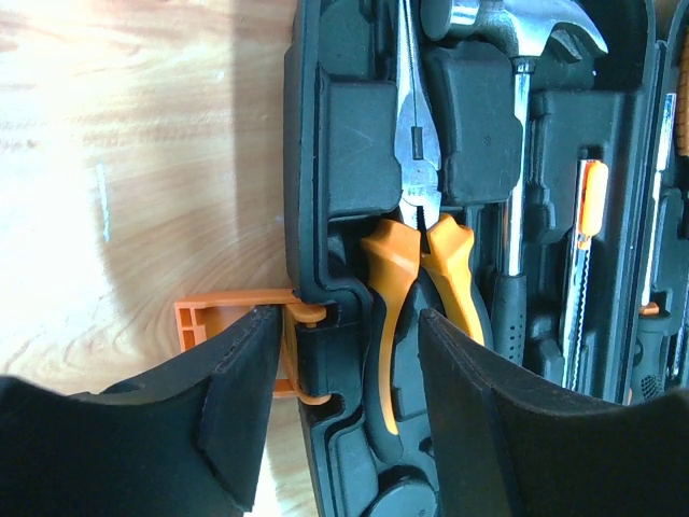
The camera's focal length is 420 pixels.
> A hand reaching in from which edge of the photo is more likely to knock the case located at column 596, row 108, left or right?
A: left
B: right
B
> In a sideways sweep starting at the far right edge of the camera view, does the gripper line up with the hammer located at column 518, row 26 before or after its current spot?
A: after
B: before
B
